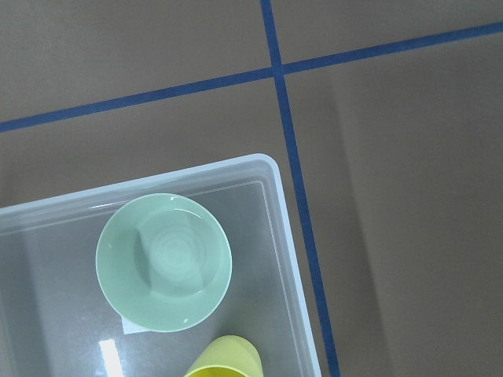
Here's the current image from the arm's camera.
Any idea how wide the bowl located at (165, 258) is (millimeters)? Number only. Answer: 120
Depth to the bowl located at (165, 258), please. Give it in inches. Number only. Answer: 14
